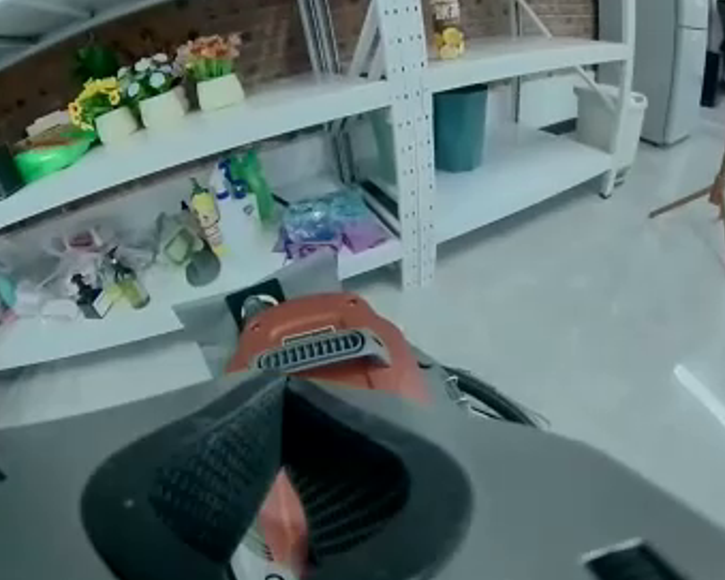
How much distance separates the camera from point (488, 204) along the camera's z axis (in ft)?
3.252

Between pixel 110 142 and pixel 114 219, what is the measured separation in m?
0.577

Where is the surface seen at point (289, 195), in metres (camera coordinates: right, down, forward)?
(-0.270, -0.353, 1.164)

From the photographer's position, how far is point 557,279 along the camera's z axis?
0.975 m

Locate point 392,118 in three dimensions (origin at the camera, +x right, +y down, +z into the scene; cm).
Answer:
(7.8, -36.9, 65.2)

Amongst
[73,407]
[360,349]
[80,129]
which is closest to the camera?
[360,349]

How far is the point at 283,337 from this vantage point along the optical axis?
0.374 m

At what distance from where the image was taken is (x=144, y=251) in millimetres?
915

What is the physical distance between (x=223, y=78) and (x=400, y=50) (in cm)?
44.6

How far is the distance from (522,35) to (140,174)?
5.574 ft

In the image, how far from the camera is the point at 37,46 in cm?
52.7

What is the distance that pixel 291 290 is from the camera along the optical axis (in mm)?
506

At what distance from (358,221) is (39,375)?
1.227m

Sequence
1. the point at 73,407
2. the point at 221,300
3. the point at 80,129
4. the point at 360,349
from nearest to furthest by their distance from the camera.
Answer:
the point at 360,349 → the point at 221,300 → the point at 80,129 → the point at 73,407

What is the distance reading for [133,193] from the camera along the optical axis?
1.046 meters

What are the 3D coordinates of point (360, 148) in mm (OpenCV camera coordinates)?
(6, -577, 1259)

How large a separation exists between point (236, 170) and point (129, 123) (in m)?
0.360

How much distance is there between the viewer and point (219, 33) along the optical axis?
83.3cm

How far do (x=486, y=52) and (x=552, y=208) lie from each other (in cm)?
69.7

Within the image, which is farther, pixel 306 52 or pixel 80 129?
pixel 306 52

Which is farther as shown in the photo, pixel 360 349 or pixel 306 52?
pixel 306 52

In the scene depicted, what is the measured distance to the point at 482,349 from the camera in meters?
0.845
